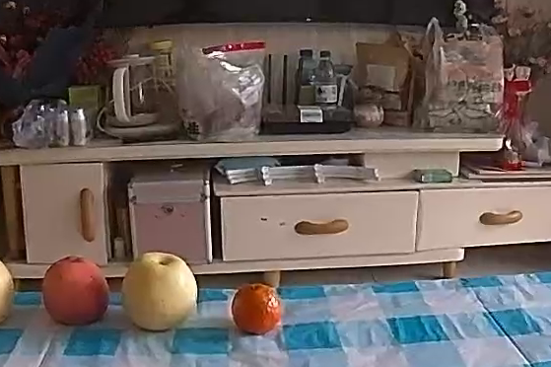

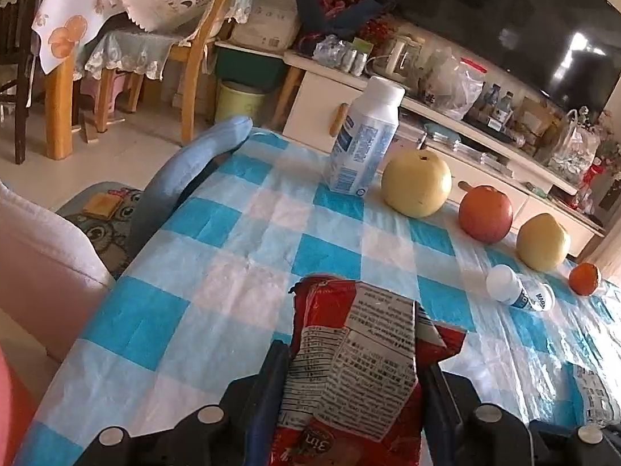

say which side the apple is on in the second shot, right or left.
right

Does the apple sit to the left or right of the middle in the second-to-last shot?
left

